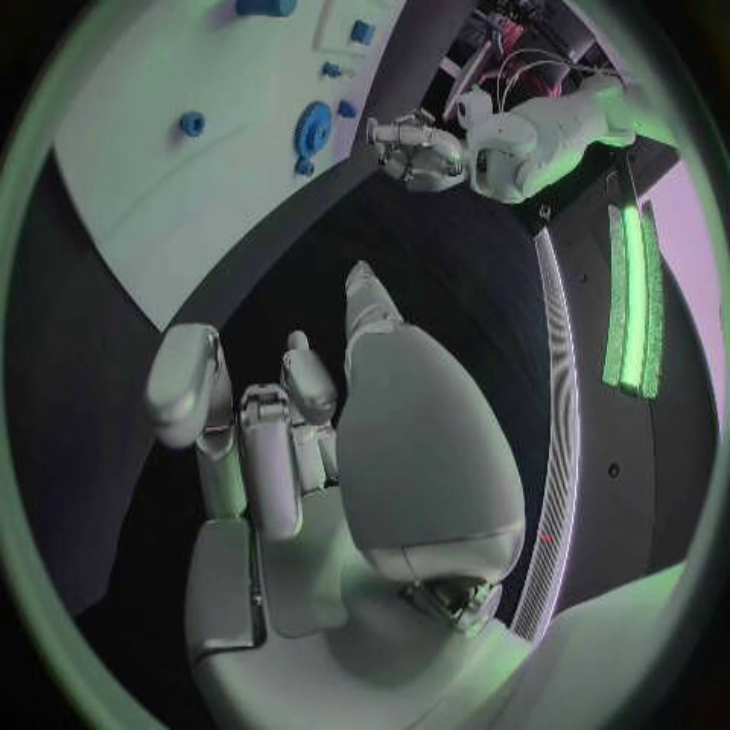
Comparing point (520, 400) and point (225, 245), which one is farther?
point (520, 400)

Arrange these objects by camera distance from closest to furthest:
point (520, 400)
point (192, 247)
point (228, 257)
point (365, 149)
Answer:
1. point (192, 247)
2. point (228, 257)
3. point (365, 149)
4. point (520, 400)

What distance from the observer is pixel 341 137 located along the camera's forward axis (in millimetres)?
262

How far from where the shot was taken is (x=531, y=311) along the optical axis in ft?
3.954

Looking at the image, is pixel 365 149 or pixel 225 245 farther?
pixel 365 149

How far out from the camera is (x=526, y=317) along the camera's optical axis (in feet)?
3.786

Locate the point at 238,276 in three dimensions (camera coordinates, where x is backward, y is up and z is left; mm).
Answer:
(-260, 103, 179)

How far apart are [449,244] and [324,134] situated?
1066mm

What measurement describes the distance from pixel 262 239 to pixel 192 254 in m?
0.138

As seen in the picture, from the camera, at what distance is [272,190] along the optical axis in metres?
0.212

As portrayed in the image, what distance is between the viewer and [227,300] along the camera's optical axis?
0.264 metres

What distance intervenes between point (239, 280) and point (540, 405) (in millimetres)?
1552

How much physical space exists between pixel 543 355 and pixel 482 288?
0.699 metres

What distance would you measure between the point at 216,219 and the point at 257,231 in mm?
97

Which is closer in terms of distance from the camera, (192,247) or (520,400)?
(192,247)

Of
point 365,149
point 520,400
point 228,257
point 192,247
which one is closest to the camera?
point 192,247

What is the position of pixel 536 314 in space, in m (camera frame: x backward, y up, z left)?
(-1.228, 0.309, -1.379)

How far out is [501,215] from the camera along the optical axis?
4.906 feet

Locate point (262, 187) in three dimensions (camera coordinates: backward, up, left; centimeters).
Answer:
(-19.1, 16.5, 11.4)

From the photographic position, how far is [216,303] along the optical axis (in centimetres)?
24.2

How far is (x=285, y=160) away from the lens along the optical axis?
193mm

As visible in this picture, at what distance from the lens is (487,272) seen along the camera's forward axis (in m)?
1.099
